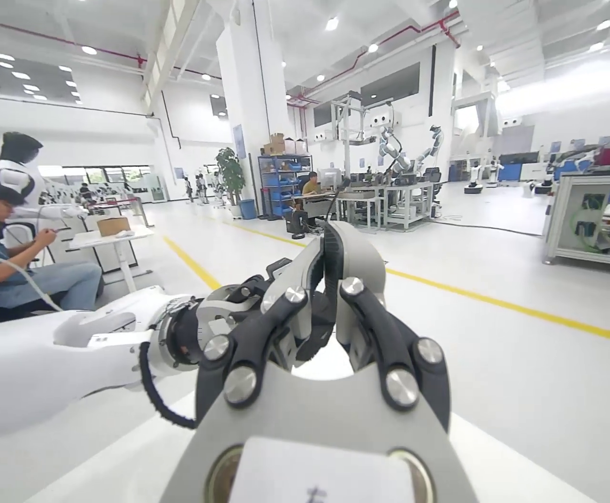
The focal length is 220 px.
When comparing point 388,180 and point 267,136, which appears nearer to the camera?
point 388,180

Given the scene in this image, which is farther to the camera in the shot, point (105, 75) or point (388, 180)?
point (105, 75)

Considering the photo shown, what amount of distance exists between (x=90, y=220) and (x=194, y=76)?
6.338m

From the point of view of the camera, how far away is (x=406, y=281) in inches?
85.74

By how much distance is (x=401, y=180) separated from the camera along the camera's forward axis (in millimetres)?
3869

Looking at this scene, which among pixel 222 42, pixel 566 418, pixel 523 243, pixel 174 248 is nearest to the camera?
pixel 566 418

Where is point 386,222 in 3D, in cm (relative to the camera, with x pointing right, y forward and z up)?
(120.3, 406.8, 25.3)

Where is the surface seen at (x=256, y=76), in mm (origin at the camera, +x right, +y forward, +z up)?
(-1497, 4740, 3562)

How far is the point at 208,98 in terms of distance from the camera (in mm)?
6977

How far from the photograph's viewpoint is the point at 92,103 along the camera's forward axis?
5.954 meters

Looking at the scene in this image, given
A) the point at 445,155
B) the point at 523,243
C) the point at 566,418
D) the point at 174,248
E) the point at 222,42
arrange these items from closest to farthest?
1. the point at 566,418
2. the point at 523,243
3. the point at 174,248
4. the point at 222,42
5. the point at 445,155

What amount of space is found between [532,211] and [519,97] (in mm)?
3339

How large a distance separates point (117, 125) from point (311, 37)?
6217 mm

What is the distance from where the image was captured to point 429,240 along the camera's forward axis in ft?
10.773

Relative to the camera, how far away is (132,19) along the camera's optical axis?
15.273ft

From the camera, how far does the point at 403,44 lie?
5.555 metres

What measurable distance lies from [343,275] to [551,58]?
806.6 centimetres

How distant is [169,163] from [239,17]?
4.884 meters

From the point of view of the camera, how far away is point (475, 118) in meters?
5.676

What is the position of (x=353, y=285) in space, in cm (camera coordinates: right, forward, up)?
(1.2, 8.4, -2.0)

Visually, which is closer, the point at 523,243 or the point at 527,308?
the point at 527,308

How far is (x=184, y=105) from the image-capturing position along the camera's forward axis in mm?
6885

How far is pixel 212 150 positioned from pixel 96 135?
2960mm
